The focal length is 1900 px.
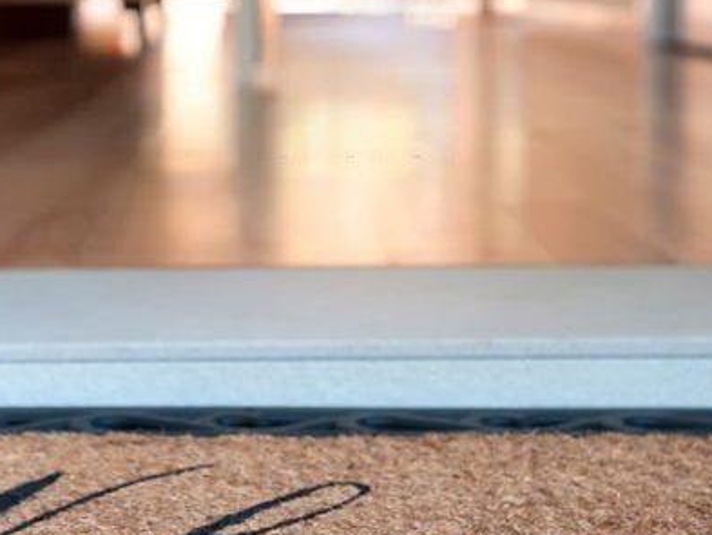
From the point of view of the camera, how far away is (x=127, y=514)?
1.06 meters

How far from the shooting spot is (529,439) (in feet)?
3.94

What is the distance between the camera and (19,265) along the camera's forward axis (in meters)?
1.58

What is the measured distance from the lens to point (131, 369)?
1.27 m

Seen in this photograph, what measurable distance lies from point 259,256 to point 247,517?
0.57 metres

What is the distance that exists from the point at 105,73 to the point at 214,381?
2999 millimetres

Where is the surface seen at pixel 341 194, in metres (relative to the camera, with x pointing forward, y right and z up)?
(2.02, -0.02, 0.08)

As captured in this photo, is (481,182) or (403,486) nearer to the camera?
(403,486)

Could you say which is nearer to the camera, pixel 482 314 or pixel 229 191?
pixel 482 314

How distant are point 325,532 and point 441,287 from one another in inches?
17.0

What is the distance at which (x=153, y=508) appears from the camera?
3.51ft

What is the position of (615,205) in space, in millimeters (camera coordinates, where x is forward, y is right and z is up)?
(1943, 264, 63)

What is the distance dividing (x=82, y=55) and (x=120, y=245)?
339cm

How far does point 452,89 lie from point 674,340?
94.4 inches

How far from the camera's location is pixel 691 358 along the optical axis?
128 cm

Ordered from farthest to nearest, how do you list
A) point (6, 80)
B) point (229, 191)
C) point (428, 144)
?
point (6, 80)
point (428, 144)
point (229, 191)

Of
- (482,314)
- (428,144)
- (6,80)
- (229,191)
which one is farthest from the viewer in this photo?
(6,80)

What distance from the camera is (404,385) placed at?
4.20 feet

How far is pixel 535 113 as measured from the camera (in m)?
3.10

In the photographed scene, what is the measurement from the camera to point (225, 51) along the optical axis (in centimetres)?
522

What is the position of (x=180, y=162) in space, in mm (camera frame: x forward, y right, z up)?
(2351, -219, 131)

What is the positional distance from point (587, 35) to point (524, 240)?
15.4ft
